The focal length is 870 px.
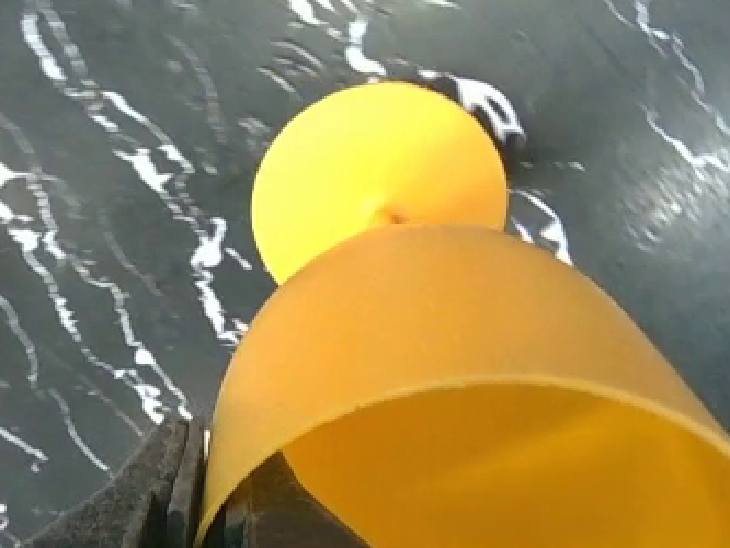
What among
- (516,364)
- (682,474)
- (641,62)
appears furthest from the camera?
(641,62)

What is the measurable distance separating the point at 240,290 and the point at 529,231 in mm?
110

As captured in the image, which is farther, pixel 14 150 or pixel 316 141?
pixel 14 150

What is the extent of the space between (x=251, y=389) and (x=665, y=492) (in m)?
0.07

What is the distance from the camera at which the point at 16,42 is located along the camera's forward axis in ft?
1.05

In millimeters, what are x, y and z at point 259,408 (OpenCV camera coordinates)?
(-13, 17, 108)

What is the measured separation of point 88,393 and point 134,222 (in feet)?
0.27

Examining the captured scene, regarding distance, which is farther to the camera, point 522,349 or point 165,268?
point 165,268

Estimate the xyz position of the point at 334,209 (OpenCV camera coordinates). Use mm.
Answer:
(-9, -18, 254)

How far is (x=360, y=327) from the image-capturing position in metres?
0.11

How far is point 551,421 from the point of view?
16.9 centimetres

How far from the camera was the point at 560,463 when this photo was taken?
6.40 inches

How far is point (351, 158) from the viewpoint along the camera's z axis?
24.9cm

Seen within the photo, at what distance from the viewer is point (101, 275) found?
1.128 ft

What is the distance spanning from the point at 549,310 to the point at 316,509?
0.130ft

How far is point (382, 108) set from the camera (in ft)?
0.81

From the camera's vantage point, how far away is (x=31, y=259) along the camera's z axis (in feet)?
1.14

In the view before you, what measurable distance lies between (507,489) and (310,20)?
0.19 m

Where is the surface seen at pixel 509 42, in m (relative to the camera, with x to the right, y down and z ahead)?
(0.045, -0.073, 0.289)

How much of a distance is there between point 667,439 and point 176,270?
9.08 inches

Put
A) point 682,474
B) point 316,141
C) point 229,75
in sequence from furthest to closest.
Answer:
point 229,75
point 316,141
point 682,474

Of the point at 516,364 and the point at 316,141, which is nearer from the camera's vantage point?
the point at 516,364

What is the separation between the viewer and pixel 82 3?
31.1 centimetres
